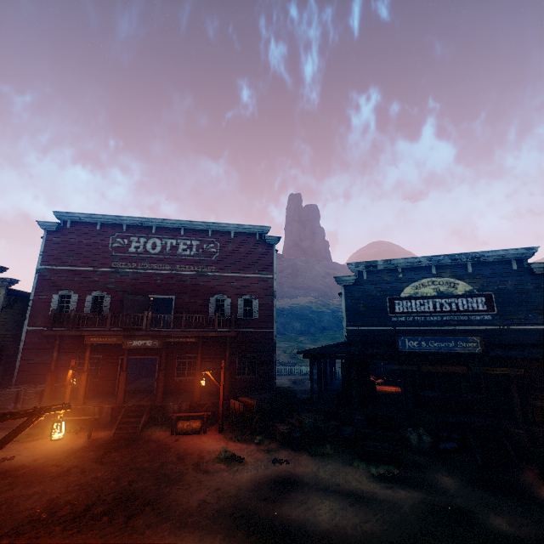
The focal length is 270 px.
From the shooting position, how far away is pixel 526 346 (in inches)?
497

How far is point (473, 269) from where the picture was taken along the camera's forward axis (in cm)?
1447

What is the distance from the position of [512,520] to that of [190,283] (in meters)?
18.2

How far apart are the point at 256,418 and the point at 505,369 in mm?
11015

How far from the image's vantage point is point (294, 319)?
191ft

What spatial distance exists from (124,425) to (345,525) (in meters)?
11.3

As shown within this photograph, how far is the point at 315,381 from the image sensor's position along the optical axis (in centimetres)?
2889

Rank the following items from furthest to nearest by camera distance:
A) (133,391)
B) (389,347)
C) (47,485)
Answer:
(133,391), (389,347), (47,485)

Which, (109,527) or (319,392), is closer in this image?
(109,527)

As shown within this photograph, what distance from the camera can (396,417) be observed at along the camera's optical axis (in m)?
12.6

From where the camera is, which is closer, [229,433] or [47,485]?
[47,485]

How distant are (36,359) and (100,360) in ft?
12.0

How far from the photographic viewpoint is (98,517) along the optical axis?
7.07 metres

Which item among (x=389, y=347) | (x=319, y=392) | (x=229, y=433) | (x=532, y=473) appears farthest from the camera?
(x=319, y=392)

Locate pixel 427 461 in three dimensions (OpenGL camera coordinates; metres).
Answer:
(5.82, -7.13, -10.21)

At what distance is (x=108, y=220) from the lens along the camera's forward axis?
1931cm

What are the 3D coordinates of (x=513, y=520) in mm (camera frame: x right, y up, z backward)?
(6206, -6381, -6980)

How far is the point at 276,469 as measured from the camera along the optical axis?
962 centimetres

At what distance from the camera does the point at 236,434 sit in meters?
12.7

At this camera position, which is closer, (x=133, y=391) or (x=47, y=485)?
(x=47, y=485)

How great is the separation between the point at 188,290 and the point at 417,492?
16.1 metres

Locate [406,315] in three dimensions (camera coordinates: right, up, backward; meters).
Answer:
(7.47, -2.43, -15.08)

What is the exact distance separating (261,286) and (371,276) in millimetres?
7877
